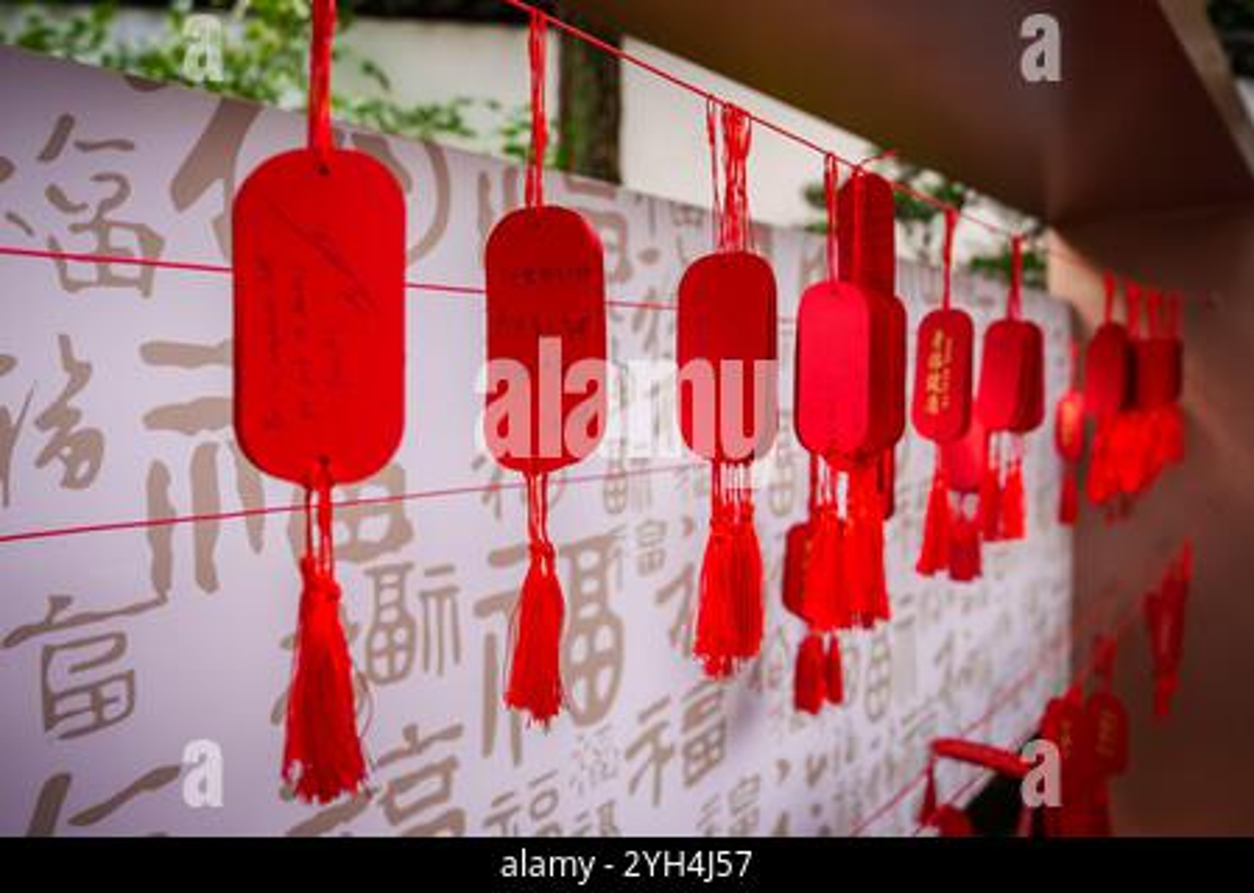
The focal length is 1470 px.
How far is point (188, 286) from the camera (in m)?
0.609
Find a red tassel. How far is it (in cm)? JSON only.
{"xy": [322, 673], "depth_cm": 47.2}
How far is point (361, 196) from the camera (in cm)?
44.6
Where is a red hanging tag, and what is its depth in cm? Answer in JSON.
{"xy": [540, 386], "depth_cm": 50.1}
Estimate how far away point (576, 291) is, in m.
0.507
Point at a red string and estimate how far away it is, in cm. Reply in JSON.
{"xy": [537, 110], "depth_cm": 52.2}
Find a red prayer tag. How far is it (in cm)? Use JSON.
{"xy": [319, 316], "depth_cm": 44.2}
